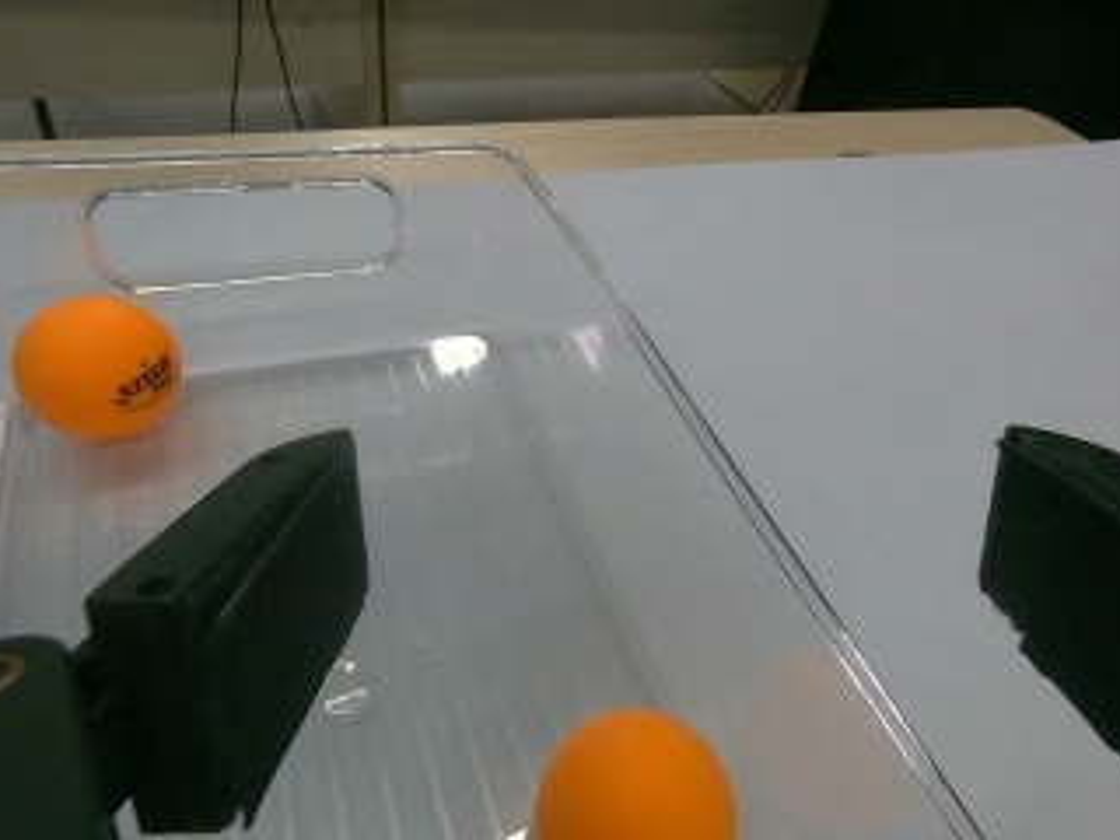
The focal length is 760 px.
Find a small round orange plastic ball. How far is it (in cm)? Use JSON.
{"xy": [96, 358], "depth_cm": 20.0}
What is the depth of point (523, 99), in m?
1.498
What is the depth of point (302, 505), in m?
0.077
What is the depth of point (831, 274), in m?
0.361
